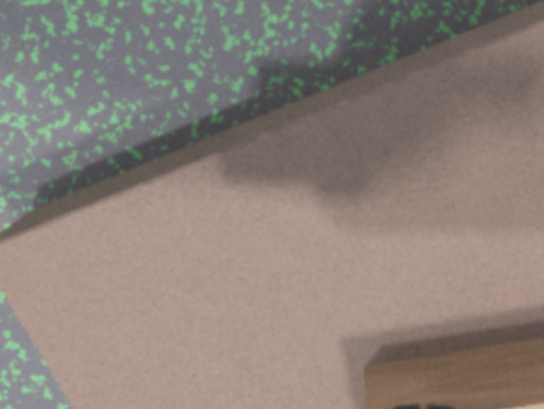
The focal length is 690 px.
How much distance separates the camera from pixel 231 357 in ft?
0.64

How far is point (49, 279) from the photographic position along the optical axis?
0.19 metres

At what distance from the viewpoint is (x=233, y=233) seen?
0.18 m

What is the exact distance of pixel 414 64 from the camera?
177 mm

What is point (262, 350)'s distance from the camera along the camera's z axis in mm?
194

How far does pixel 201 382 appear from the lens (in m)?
0.20
